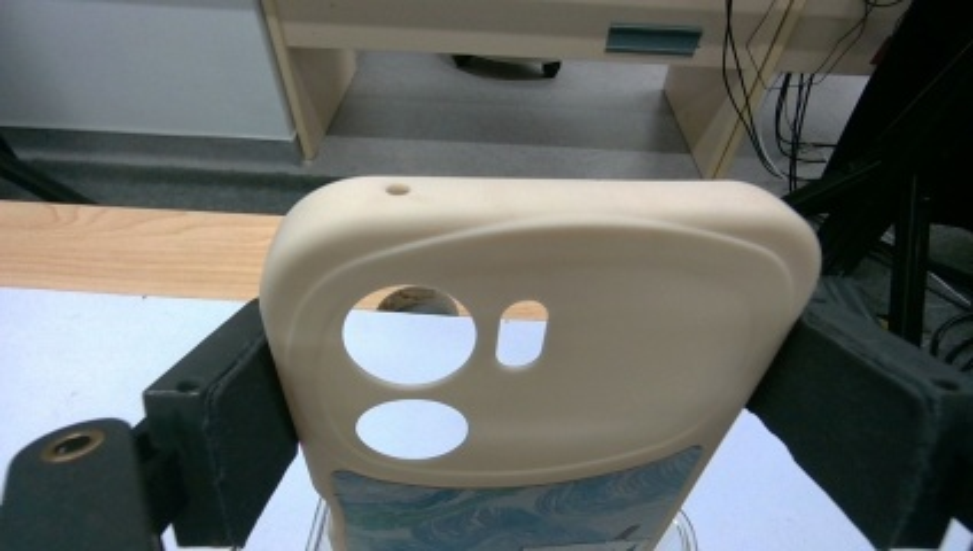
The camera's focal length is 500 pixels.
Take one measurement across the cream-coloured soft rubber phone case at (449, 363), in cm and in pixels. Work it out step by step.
Actual size: about 7.5 cm
Edge pixels: (276, 363), (767, 363)
Size in pixels = 767 - 276 = 491 px
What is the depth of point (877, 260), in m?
1.218
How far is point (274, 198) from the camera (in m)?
1.353
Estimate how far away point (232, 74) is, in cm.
125.4
